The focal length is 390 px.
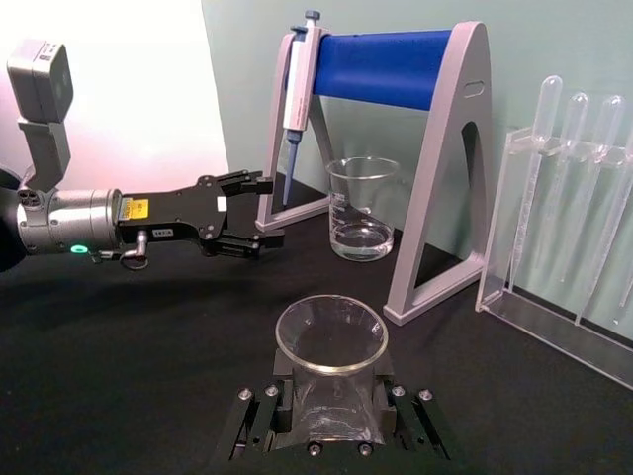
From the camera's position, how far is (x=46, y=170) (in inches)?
11.49

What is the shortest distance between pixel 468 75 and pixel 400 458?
1.023 ft

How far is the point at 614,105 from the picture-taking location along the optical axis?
0.272 m

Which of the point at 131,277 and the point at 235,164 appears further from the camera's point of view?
the point at 235,164

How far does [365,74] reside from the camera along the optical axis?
0.408 m

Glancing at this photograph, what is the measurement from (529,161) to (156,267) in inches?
17.54

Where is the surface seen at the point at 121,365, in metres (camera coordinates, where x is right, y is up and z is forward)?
(-0.180, -0.120, 0.361)

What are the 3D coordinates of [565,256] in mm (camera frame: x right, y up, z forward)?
(249, -19, 383)

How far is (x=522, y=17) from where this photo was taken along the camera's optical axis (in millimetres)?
355

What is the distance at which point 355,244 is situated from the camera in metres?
0.502

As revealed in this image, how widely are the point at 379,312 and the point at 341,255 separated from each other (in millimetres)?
120

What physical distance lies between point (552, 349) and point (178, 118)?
0.927 m

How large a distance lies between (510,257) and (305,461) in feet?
1.196

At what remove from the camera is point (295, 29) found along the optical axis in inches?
17.61

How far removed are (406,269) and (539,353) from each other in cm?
13.9

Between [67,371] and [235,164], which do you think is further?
[235,164]

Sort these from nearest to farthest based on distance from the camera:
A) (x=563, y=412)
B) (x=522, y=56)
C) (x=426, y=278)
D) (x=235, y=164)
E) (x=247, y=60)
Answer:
1. (x=563, y=412)
2. (x=522, y=56)
3. (x=426, y=278)
4. (x=247, y=60)
5. (x=235, y=164)

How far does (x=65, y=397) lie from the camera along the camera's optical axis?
0.332 m

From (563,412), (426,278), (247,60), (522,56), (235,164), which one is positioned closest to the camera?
(563,412)

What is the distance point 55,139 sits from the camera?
274 mm

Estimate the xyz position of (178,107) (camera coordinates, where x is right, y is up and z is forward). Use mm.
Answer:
(-336, 324, 963)

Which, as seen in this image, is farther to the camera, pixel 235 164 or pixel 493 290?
pixel 235 164

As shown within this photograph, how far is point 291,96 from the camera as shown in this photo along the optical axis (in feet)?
1.556
